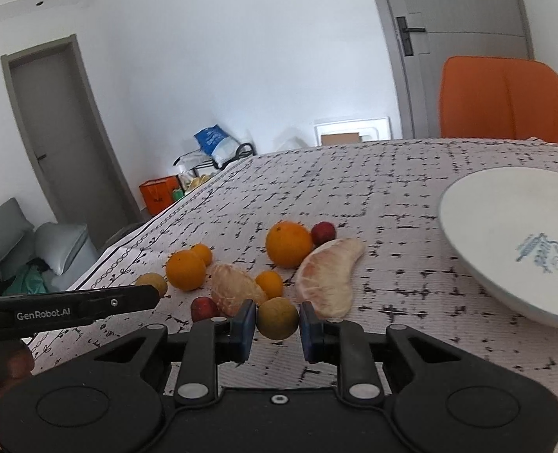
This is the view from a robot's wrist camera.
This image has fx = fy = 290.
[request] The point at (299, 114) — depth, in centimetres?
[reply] Looks like 174.7 cm.
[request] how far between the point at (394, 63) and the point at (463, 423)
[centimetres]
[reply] Roughly 170.7 cm in a straight line.
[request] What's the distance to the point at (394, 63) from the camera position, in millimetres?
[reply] Somewhere near 1336 mm.
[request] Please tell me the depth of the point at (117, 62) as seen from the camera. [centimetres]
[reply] I'd estimate 194.4 cm.
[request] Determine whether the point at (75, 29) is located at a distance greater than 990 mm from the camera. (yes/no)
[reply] Yes
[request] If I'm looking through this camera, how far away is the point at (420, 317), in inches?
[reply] 6.7 in, roughly.
